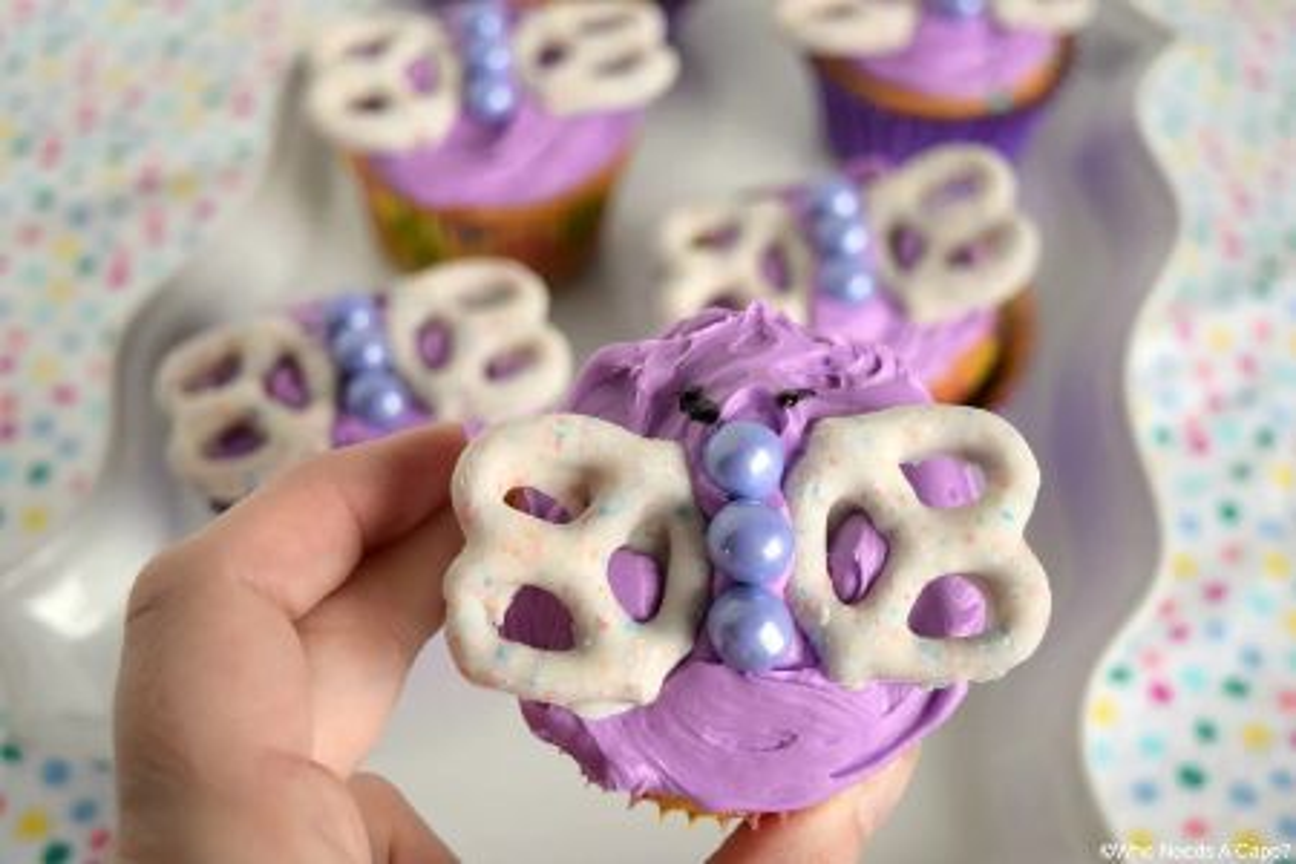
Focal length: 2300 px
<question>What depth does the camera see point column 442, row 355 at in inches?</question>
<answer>19.2</answer>
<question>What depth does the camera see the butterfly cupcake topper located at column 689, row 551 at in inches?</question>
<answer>12.8</answer>
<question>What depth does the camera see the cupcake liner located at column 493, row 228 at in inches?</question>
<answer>21.3</answer>
